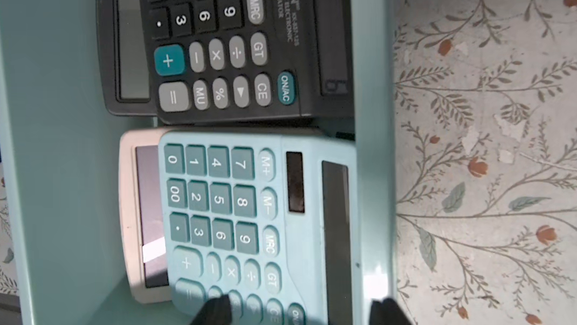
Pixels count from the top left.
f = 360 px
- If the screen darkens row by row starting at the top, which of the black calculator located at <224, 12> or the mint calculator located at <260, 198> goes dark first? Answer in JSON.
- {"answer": "the black calculator"}
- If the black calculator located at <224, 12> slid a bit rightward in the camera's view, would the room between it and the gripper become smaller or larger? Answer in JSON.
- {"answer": "smaller"}
